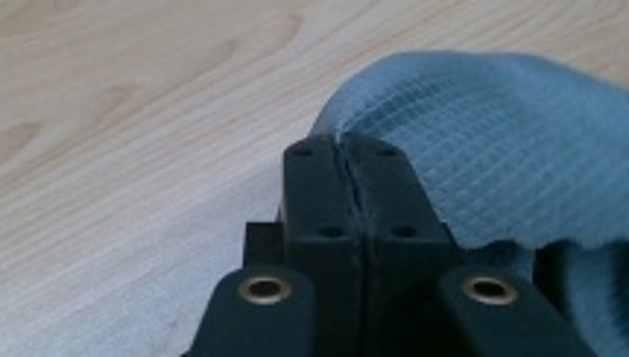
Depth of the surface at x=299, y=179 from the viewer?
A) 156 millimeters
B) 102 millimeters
B

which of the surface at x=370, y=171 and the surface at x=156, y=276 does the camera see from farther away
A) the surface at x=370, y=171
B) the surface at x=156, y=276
B

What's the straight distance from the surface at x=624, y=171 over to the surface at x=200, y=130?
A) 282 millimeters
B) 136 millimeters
B

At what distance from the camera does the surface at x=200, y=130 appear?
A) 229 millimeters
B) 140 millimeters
A

